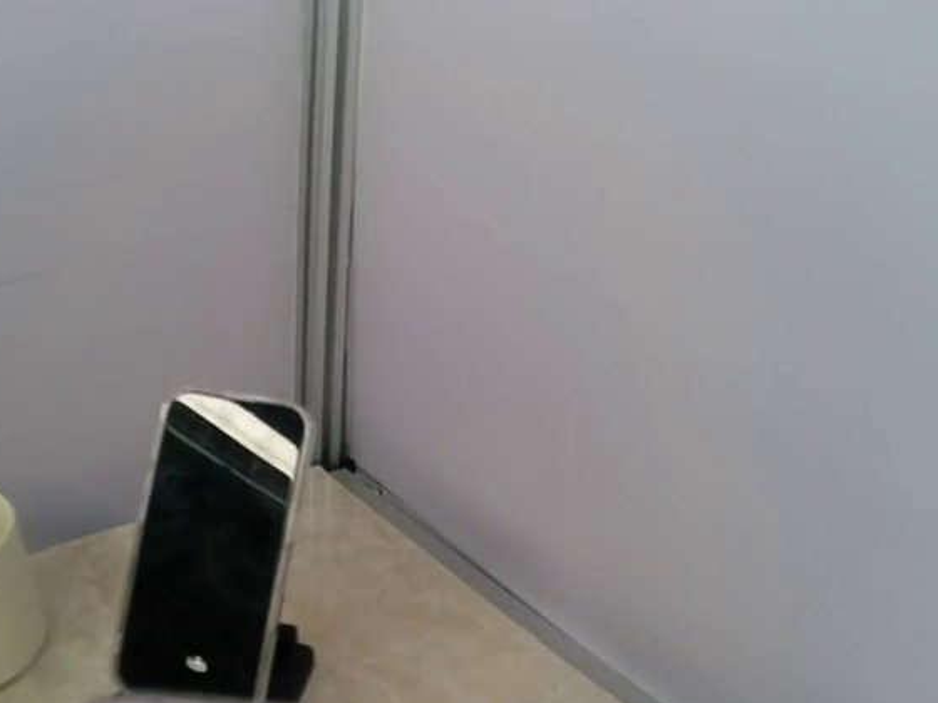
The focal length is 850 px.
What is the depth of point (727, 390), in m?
0.415
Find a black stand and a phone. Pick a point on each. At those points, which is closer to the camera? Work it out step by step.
Black stand: pixel (293, 656), depth: about 47.2 cm
Phone: pixel (230, 452), depth: about 39.4 cm
Comparison: 39.4 < 47.2
Answer: phone
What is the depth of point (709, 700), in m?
0.459
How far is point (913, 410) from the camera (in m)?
0.338
